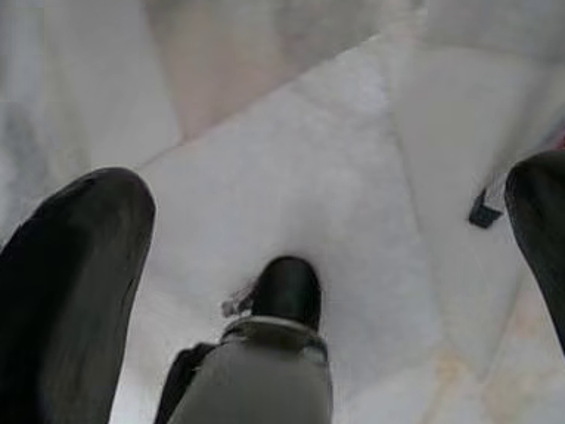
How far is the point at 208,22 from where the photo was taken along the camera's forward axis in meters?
0.62

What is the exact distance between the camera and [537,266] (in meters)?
0.10

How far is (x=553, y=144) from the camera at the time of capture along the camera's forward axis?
1.611ft

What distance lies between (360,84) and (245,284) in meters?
0.24

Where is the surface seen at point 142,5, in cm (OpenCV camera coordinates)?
(-15.1, -22.3, 62.0)

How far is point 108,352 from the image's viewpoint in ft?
0.28

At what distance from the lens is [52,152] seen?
636 millimetres

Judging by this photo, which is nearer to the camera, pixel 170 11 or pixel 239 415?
pixel 239 415

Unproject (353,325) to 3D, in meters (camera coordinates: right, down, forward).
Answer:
(0.073, 0.117, 0.640)

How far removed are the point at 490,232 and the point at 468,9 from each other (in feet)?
0.74

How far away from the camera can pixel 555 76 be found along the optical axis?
60.5 cm

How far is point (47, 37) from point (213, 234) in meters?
0.28

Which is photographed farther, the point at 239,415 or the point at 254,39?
the point at 254,39

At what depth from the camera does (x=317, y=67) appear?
0.62 m

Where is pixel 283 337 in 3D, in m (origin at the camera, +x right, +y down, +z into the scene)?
(0.000, 0.066, 0.325)

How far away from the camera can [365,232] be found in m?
0.63

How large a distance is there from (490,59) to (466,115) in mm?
61

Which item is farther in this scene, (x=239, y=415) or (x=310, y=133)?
(x=310, y=133)

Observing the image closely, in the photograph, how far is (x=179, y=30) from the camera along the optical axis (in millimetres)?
620

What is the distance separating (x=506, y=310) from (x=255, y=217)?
0.27m

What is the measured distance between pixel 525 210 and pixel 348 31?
1.786 ft
